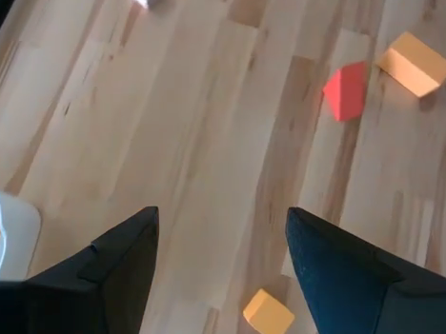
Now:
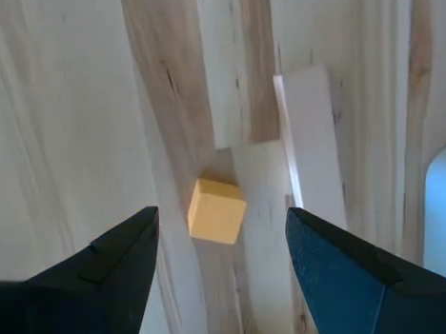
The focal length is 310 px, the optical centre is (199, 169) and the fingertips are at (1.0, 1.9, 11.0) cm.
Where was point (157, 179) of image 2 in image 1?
[232, 281]
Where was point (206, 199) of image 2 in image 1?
[267, 301]
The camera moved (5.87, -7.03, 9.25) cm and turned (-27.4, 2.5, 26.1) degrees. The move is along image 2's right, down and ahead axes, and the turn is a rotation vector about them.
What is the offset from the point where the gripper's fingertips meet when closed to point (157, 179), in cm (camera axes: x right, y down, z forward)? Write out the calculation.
Same point in image 1: (232, 281)
Lens distortion: small
Corrected for the turn = (232, 281) rotated by (27.4, -2.5, -26.1) degrees = (228, 111)
Disparity in x = 228 - 157 = 71 px
Pixels from centre = 228 - 199 = 29 px
Depth = (focal length * move right - pixels from centre * move ahead) / disparity = (310 * 5.87 - 29 * 9.25) / 71 = (1819.7 - 268.25) / 71 = 1551.45 / 71 = 21.9 cm
Right of the camera = (x - centre x) * depth / focal length = (157 - 199) * 21.9 / 310 = -3.0 cm
Down from the camera = (y - centre y) * depth / focal length = (179 - 169) * 21.9 / 310 = 0.7 cm
From the fingertips = (right, down, depth) - fingertips = (-3.0, 0.7, 21.9) - (1.0, 1.9, 11.0) = (-4.0, -1.2, 10.9) cm
Would the fingertips close on that exact spot? no
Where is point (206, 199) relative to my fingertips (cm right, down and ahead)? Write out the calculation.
Same point in image 1: (267, 301)
Lens distortion: small
Corrected for the turn = (267, 301) rotated by (27.4, -2.5, -26.1) degrees = (265, 113)
Disparity in y = 113 - 199 = -86 px
Pixels from centre = 113 - 169 = -56 px
Depth = (focal length * move down - pixels from centre * move ahead) / disparity = (310 * (-7.03) - (-56) * 9.25) / (-86) = (-2179.3 - (-518)) / (-86) = -1661.3 / (-86) = 19.3 cm
Right of the camera = (x - centre x) * depth / focal length = (206 - 199) * 19.3 / 310 = 0.4 cm
Down from the camera = (y - centre y) * depth / focal length = (199 - 169) * 19.3 / 310 = 1.9 cm
From the fingertips = (right, down, depth) - fingertips = (0.4, 1.9, 19.3) - (1.0, 1.9, 11.0) = (-0.6, 0.0, 8.3) cm
Would the fingertips close on that exact spot? no
